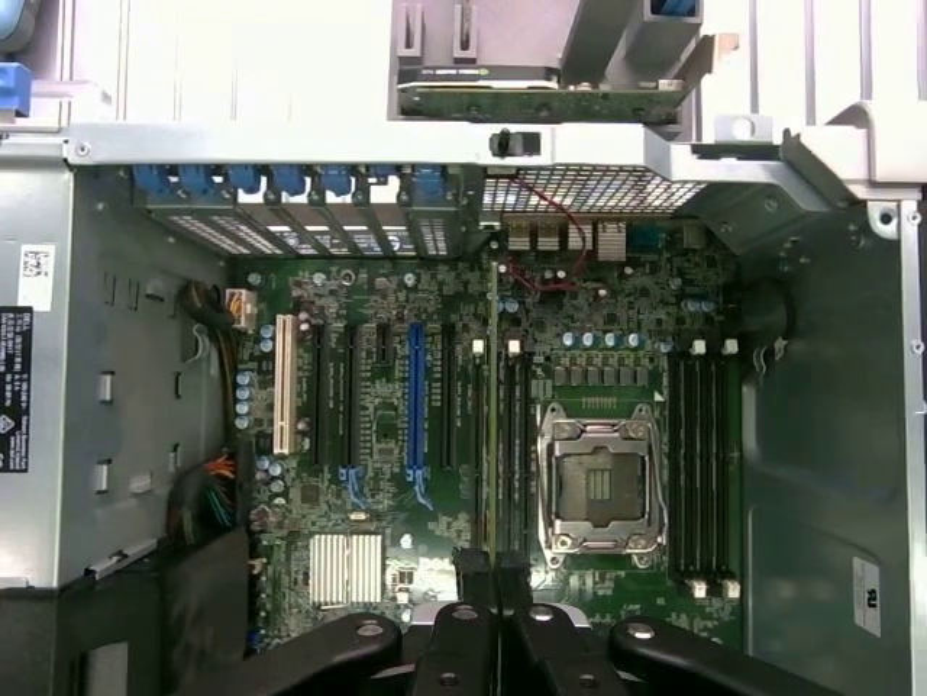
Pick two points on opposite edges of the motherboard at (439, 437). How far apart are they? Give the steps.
Physical size ≈ 30.5 cm
Opposite edges: (254, 440), (739, 434)
Size in the image = √((739 − 254)² + (440 − 434)²) = 485 px
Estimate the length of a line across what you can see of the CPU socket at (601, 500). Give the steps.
Physical size ≈ 8.2 cm
Opposite edges: (598, 419), (603, 552)
Size in the image = √((603 − 598)² + (552 − 419)²) = 133 px
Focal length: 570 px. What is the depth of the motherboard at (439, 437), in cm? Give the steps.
Distance = focal length × physical size / size in the image = 570 × 30.5 / 485 = 35.8 cm
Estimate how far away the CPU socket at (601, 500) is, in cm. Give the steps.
Distance = focal length × physical size / size in the image = 570 × 8.2 / 133 = 35.1 cm
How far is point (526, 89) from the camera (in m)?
0.308
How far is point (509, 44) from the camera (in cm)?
38.5
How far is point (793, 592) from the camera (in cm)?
30.4
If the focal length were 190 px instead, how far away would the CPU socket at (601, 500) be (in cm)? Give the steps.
Distance = focal length × physical size / size in the image = 190 × 8.2 / 133 = 11.7 cm
